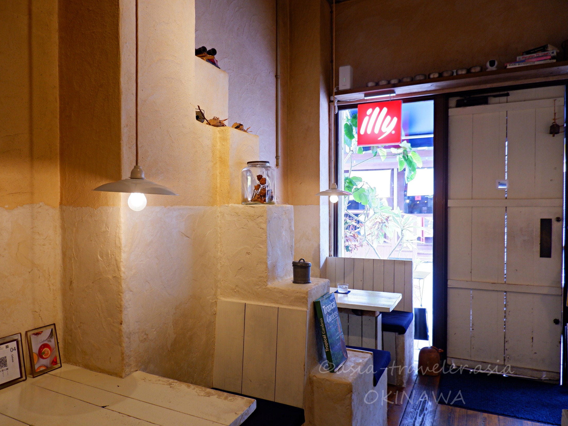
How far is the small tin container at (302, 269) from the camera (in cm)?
199.4
